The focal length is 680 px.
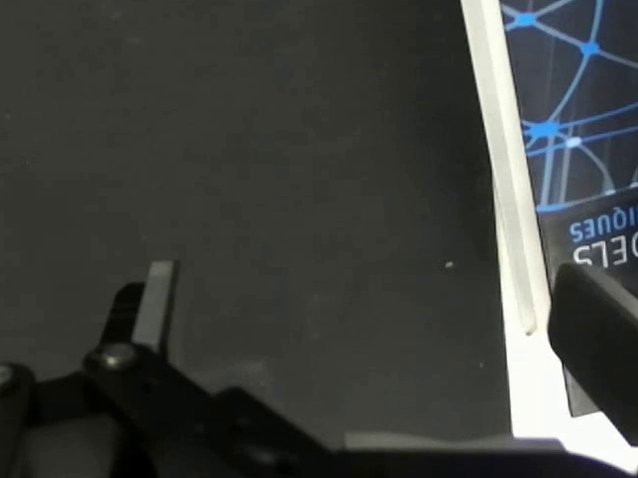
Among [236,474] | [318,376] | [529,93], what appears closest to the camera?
[236,474]

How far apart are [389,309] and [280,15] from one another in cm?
13.7

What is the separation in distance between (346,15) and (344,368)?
162mm

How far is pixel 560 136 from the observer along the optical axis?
208mm

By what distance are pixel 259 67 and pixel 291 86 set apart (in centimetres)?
1.4

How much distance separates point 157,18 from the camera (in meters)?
0.220

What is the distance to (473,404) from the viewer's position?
33.9 centimetres

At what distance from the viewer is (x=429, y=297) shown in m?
0.300

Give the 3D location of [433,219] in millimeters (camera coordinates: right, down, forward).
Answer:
(45, -8, 278)

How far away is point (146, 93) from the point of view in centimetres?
23.4

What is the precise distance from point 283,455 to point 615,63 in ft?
0.520

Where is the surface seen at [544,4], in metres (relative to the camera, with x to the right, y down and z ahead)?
(0.059, -0.062, 0.185)

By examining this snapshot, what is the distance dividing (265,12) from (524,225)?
11.5cm

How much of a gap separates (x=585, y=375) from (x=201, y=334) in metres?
0.179

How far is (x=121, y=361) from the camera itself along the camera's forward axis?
4.28 inches

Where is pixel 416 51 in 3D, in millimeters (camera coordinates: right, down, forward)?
(33, -65, 238)

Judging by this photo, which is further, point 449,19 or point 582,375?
point 449,19

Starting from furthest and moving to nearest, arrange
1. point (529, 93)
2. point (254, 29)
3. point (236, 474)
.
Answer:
1. point (254, 29)
2. point (529, 93)
3. point (236, 474)

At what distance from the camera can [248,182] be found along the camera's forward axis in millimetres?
259

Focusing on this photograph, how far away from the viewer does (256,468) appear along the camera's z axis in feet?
0.278

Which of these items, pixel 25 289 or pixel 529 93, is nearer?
pixel 529 93

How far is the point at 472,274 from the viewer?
0.970 feet

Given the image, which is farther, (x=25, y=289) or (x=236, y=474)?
(x=25, y=289)
